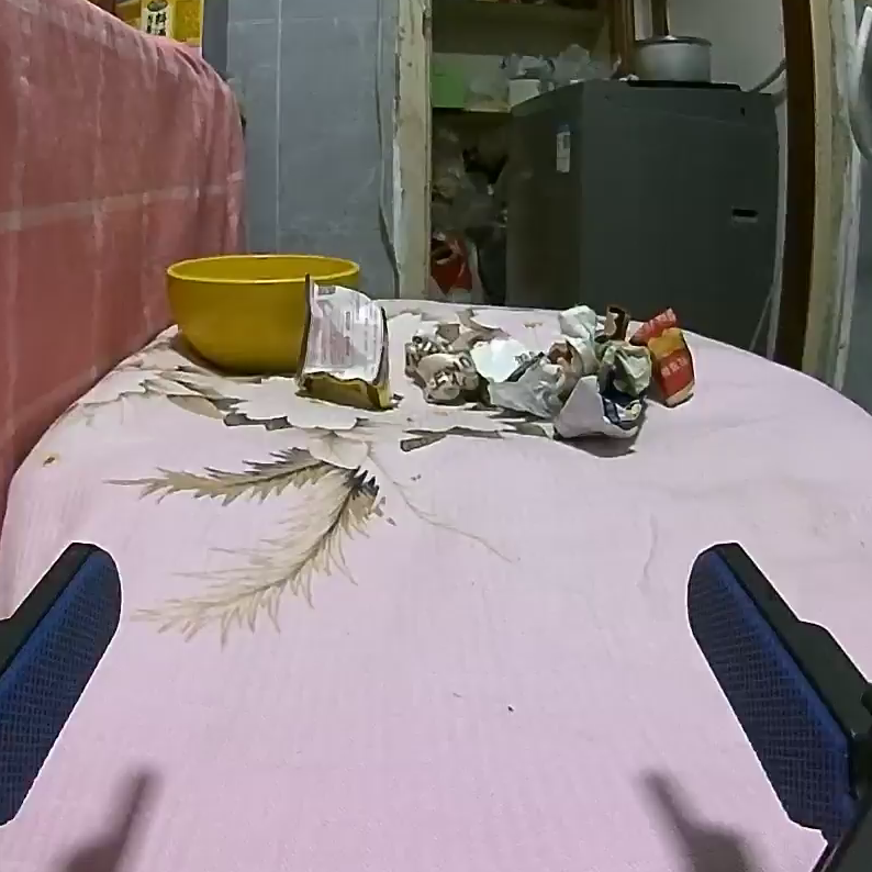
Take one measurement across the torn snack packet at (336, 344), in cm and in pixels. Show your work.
True size ~ 4.9 cm
Edges: (306, 340), (388, 352)
Size in the image = sqrt((388 - 306)**2 + (352 - 340)**2) = 83 px
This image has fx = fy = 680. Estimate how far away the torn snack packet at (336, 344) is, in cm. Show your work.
Distance from the camera = focal length * true size / size in the image = 680 * 4.9 / 83 = 40.1 cm
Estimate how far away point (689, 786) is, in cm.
11.7
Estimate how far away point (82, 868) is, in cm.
9.5
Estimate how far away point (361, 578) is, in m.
0.206
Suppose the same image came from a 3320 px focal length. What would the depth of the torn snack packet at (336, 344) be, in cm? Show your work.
Distance from the camera = focal length * true size / size in the image = 3320 * 4.9 / 83 = 196.0 cm
